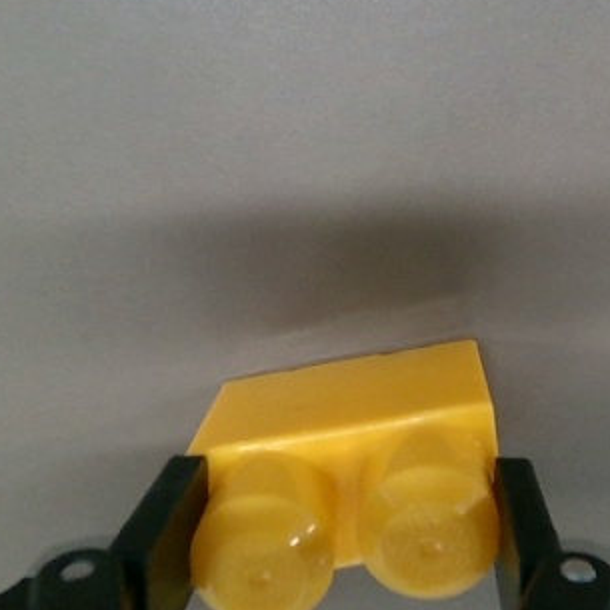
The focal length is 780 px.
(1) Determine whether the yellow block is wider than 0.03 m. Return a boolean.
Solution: True
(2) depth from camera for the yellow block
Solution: 0.154 m.
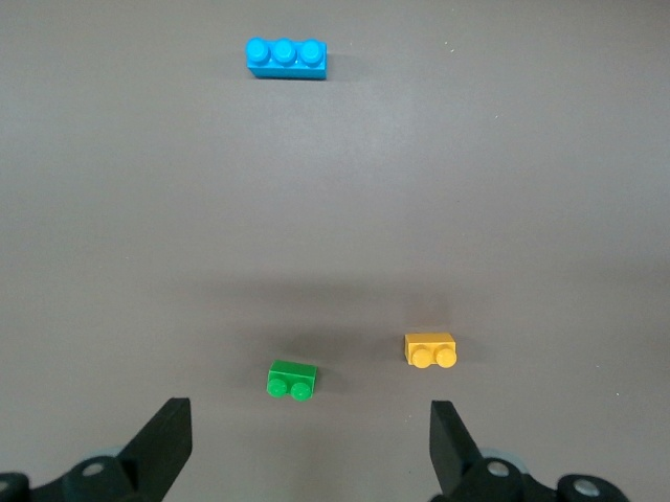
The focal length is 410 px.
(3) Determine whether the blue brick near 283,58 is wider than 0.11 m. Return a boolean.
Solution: False
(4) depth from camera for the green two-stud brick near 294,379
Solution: 0.543 m.
